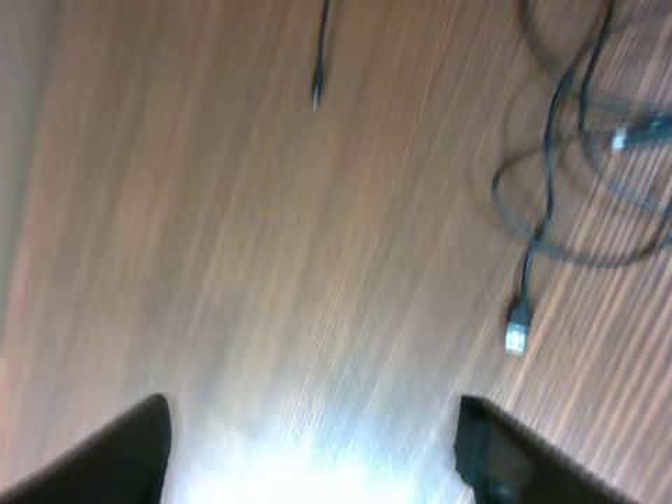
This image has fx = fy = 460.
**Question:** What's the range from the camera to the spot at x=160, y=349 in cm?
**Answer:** Looks like 42.0 centimeters.

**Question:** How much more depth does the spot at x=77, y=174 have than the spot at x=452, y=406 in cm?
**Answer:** That's about 11.5 centimeters.

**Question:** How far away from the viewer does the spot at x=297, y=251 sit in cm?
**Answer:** The depth is 36.2 centimeters.

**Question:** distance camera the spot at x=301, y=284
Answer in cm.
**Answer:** 36.3 centimeters from the camera.

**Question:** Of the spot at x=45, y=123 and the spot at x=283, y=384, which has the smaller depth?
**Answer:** I'd say the spot at x=283, y=384.

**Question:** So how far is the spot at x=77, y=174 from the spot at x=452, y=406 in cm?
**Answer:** Somewhere around 40.6 centimeters.

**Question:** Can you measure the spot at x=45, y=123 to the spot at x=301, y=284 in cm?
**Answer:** roughly 32.7 centimeters

